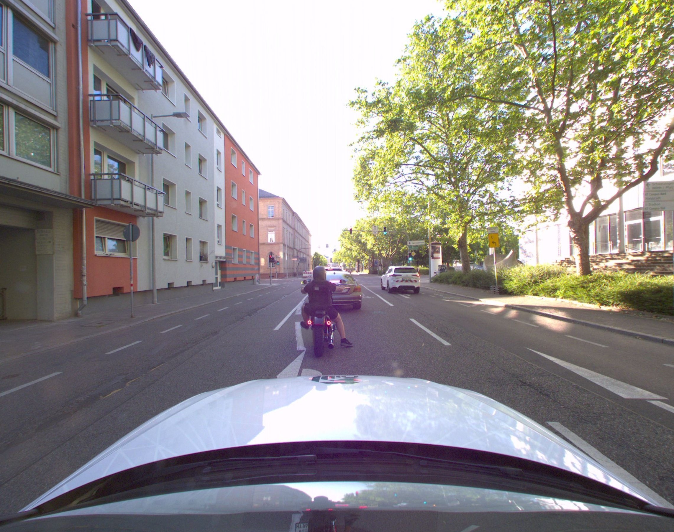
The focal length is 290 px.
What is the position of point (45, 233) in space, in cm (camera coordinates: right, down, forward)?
(-904, -99, 868)

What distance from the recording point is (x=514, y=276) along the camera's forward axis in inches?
560

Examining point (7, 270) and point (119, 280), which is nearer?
point (7, 270)

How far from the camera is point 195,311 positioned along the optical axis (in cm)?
1123

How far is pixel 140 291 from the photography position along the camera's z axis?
12.6m

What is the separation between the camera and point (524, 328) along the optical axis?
23.6 ft

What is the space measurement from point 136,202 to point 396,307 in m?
10.6

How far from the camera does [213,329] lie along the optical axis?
25.2ft

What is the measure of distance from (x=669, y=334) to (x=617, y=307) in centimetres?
326

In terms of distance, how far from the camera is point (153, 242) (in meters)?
13.0

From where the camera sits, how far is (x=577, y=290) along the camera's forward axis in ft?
34.3

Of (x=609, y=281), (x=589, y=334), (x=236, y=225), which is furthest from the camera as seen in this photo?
(x=236, y=225)

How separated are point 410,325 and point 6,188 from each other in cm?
1060

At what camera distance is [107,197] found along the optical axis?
9805mm

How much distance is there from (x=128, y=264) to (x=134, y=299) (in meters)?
1.58

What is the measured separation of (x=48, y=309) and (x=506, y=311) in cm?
1493

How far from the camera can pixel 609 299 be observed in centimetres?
947

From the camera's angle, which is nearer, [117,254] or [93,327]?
[93,327]

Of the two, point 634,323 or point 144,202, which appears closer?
point 634,323

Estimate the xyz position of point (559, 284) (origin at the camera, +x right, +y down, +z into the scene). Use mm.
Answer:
(8805, 726, 11542)

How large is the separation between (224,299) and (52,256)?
7.75 metres

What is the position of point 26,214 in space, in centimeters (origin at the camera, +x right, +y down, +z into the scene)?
(-938, -155, 845)

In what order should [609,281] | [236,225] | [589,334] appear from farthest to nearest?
[236,225]
[609,281]
[589,334]
